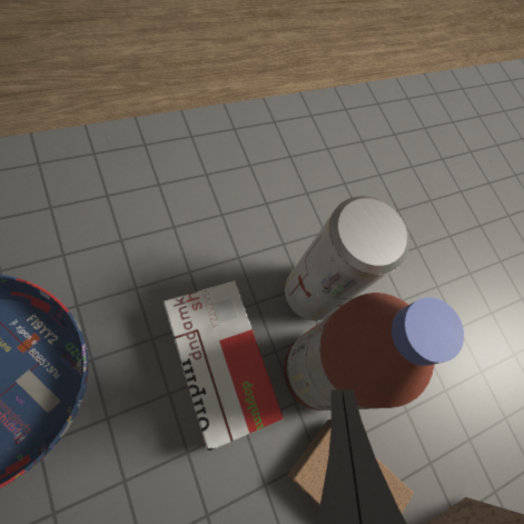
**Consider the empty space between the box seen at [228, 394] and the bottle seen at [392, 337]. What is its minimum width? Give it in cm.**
Approximately 1.8 centimetres

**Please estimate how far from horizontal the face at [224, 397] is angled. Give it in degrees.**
Approximately 0 deg

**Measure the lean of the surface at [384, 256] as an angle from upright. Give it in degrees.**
Approximately 90 deg

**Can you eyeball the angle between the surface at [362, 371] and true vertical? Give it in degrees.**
Approximately 30 deg

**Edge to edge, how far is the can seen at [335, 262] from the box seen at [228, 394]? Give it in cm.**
Approximately 4.3 centimetres

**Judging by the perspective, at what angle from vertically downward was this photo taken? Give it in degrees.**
Approximately 23 deg

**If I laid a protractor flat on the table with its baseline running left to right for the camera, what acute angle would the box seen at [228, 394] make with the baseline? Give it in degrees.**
Approximately 70 deg

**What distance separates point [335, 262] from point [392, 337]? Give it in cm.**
Approximately 6.5 centimetres

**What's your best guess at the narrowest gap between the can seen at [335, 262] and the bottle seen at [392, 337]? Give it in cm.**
Approximately 0.9 centimetres

